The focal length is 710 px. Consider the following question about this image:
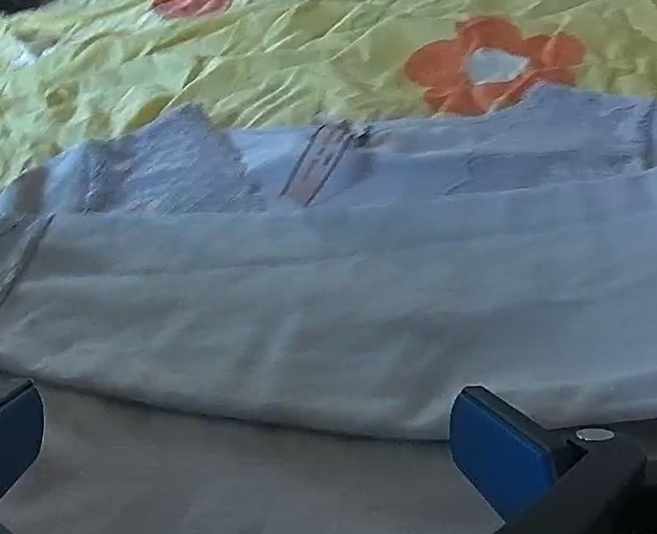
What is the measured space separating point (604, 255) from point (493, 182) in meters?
0.06

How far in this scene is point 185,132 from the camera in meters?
0.35

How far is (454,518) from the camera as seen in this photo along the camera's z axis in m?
0.17

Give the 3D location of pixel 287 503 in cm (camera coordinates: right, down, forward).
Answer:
(-1.0, 6.2, 17.9)

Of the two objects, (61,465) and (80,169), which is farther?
(80,169)

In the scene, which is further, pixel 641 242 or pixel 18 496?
pixel 641 242

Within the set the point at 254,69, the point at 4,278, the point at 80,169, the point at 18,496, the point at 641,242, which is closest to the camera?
the point at 18,496

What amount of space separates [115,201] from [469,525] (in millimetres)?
223

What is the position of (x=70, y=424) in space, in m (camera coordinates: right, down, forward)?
(-0.081, 0.051, 0.214)

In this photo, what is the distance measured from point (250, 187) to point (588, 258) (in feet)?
0.48

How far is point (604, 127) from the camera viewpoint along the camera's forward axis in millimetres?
285

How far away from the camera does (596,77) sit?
0.32 m

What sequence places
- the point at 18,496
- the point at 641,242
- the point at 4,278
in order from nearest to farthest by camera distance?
1. the point at 18,496
2. the point at 641,242
3. the point at 4,278

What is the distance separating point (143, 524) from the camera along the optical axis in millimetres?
180

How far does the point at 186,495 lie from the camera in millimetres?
187

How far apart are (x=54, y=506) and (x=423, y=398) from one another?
11.1 centimetres

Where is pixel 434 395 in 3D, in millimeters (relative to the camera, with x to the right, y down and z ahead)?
(30, 36, 199)

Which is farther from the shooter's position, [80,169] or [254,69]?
[254,69]

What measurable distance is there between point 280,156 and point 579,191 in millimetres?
131

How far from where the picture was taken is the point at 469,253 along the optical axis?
24.2 cm

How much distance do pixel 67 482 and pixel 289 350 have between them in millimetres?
80

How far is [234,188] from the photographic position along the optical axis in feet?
1.00

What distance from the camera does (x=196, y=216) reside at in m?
0.29
